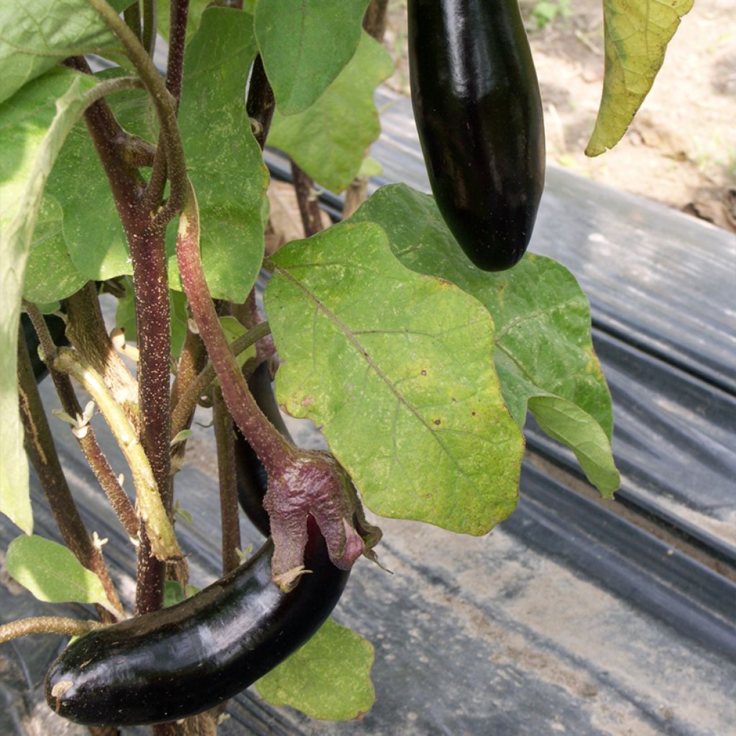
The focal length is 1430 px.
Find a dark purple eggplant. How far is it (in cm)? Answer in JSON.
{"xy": [193, 645], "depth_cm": 63.3}
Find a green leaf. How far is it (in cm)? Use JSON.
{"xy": [395, 379], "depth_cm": 59.9}
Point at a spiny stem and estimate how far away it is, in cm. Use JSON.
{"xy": [221, 348], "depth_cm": 55.7}
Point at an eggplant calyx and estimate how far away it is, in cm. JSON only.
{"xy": [324, 507], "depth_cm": 59.9}
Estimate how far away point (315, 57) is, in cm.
56.8
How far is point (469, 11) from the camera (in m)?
0.54
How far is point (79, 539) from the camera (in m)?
0.79
